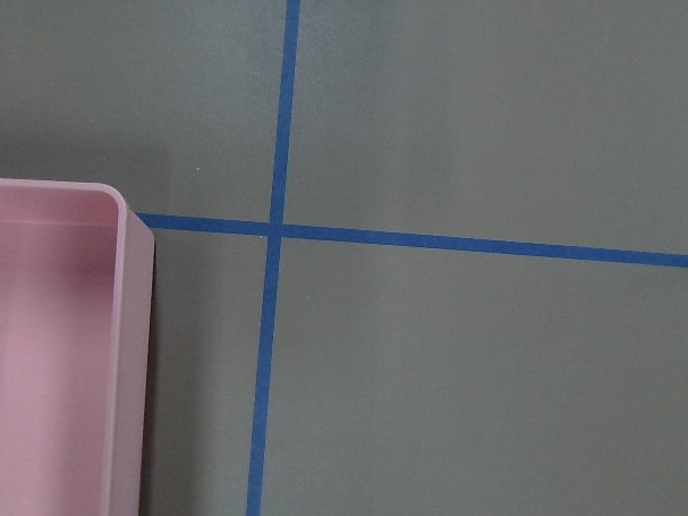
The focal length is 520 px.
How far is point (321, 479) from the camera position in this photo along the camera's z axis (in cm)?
38.3

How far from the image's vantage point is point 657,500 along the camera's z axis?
0.408m

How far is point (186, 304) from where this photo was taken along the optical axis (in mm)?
381

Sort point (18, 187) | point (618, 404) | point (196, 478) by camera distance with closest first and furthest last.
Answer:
point (18, 187) < point (196, 478) < point (618, 404)

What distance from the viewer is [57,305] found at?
0.370 meters

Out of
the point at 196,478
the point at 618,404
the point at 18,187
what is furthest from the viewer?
the point at 618,404

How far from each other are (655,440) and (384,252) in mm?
259

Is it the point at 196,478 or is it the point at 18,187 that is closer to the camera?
the point at 18,187

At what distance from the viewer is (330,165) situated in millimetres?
399

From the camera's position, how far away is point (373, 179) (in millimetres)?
401

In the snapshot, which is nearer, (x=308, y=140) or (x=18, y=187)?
(x=18, y=187)

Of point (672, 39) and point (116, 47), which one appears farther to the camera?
point (672, 39)

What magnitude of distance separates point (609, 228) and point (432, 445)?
22.0 centimetres

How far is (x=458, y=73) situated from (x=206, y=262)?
0.801 feet

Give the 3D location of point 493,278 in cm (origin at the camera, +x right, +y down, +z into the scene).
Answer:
(11.6, 1.6, 40.6)

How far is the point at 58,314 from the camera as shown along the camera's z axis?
37.0 cm

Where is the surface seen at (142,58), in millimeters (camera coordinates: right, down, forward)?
(-150, -149, 389)

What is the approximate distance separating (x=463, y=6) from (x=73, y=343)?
39.0cm

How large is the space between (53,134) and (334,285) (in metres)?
0.232

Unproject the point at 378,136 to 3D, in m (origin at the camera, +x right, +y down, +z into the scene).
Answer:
(0.026, -0.094, 0.404)

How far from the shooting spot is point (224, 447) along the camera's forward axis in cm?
37.8

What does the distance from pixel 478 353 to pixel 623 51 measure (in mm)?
275

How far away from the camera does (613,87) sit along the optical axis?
1.397 feet
